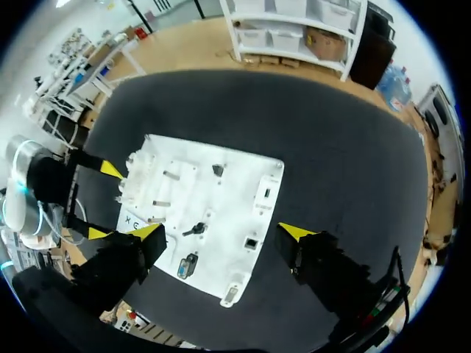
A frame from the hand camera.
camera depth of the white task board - 24cm
